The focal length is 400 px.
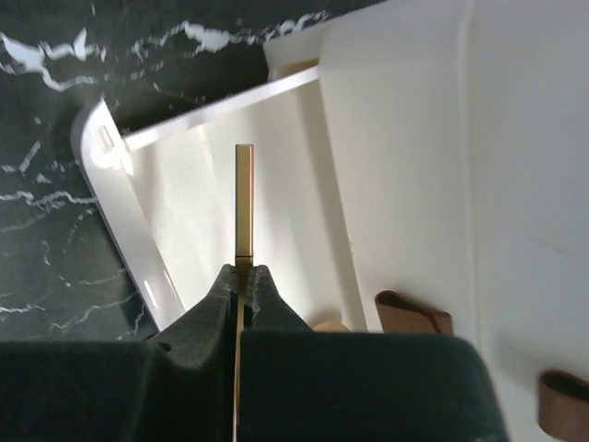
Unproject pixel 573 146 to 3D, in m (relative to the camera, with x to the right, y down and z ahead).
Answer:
(0.073, -0.019, 0.110)

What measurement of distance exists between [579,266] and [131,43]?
220mm

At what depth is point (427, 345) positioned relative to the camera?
35 mm

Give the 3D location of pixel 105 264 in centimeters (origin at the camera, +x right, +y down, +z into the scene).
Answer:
(-11.2, 2.6, 22.7)

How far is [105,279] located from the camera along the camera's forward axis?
0.229m

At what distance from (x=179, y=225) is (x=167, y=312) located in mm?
54

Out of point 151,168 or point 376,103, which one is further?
point 151,168

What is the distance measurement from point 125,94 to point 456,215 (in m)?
0.177

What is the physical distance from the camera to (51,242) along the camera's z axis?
209mm

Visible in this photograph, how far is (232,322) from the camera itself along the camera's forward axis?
0.297 feet

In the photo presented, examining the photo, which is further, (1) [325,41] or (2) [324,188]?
(2) [324,188]

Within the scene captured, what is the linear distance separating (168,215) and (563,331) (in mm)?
199

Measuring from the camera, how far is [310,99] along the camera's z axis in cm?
27.4

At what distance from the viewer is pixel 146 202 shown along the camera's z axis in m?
0.232

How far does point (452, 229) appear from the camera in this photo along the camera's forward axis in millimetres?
153

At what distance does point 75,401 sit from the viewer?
0.029 metres

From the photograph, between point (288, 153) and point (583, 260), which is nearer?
point (583, 260)
